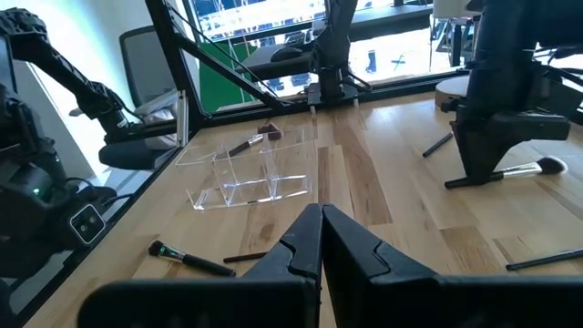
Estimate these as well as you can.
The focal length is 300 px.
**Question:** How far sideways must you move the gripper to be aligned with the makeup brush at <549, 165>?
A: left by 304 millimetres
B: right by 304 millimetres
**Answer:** B

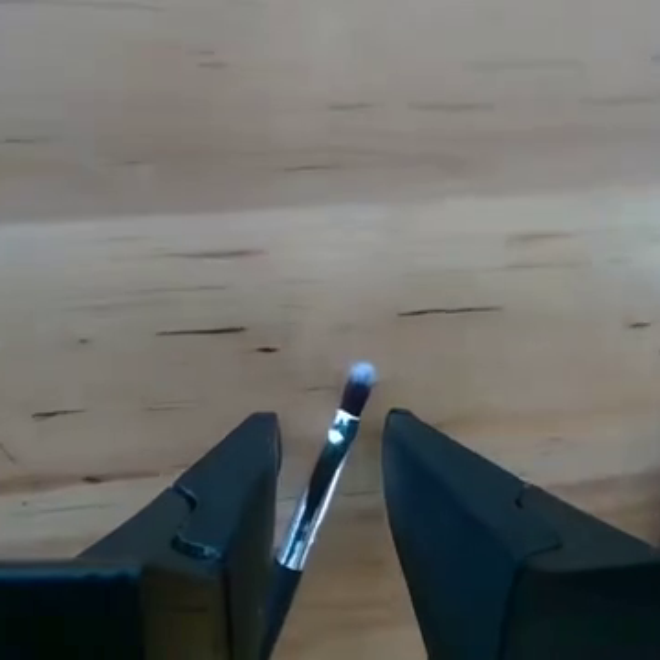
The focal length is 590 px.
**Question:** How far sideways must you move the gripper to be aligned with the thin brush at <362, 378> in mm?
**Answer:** Right by 3 millimetres

